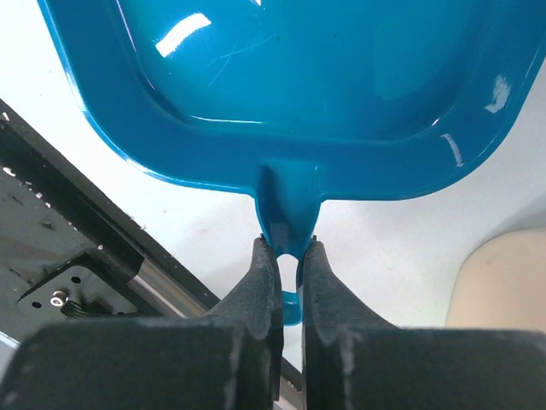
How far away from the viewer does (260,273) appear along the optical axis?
0.347 feet

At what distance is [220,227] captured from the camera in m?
0.244

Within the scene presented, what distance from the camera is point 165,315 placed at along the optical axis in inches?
11.15

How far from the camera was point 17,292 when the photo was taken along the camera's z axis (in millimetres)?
266

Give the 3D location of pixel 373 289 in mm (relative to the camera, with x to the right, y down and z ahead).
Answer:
(75, 64, 271)

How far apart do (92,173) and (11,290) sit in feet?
0.375

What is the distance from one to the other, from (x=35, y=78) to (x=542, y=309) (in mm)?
298

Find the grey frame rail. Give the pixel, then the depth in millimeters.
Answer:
(36, 213), 237 millimeters

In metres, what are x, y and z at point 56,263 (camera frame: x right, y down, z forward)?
(-0.145, 0.039, 0.257)

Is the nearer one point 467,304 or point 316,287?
point 316,287

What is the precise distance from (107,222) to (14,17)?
0.123 metres

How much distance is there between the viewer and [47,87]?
20.0cm

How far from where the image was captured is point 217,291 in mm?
272

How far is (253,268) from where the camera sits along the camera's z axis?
0.109m

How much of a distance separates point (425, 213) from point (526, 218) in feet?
0.235

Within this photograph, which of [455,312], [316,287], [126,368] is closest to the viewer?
[126,368]

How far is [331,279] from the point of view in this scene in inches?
4.01

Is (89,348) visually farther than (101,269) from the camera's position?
No
